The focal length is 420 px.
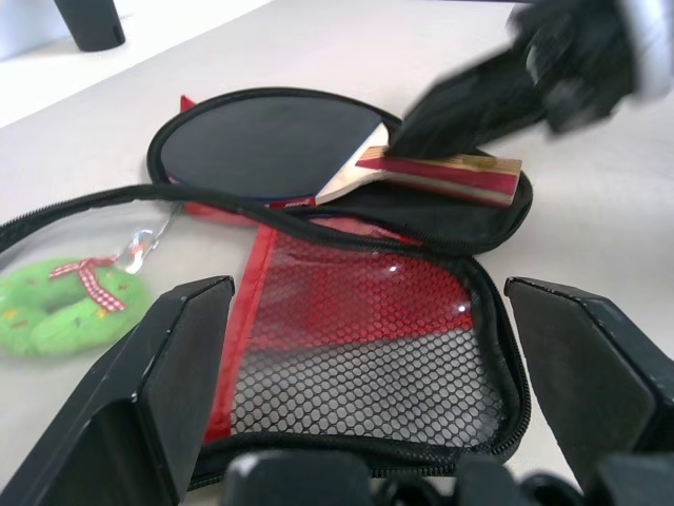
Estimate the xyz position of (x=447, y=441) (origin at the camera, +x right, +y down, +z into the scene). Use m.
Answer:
(0.037, 0.062, 0.138)

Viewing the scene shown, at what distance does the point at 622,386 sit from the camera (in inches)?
2.52

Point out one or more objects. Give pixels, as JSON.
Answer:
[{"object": "table tennis paddle", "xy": [263, 141]}]

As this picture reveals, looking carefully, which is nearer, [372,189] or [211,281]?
[211,281]

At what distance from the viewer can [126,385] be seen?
0.060 metres

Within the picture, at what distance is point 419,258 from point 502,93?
8.2 centimetres

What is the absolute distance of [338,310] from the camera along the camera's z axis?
18.3 centimetres

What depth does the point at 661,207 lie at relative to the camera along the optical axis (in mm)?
243

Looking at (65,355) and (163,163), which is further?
(163,163)

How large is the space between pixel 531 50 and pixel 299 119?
0.177m

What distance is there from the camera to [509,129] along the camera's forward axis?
0.191 metres

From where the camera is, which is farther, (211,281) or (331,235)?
(331,235)

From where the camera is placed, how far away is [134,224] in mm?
229

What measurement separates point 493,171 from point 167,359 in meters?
0.196

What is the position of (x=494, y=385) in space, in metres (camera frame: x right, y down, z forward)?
(0.059, 0.049, 0.154)

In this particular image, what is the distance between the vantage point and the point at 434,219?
0.719ft

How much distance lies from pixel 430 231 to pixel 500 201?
46 millimetres

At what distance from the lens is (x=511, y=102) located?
179mm
